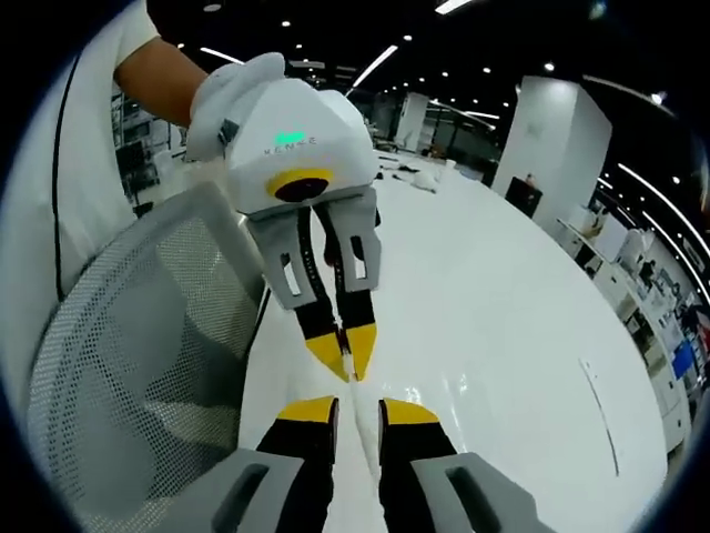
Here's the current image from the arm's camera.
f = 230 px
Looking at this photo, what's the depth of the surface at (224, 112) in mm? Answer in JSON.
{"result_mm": 66}
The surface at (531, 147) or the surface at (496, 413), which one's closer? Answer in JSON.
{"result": "surface at (496, 413)"}
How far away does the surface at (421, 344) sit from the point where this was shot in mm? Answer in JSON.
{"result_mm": 283}
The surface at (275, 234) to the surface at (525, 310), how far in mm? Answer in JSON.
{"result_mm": 468}
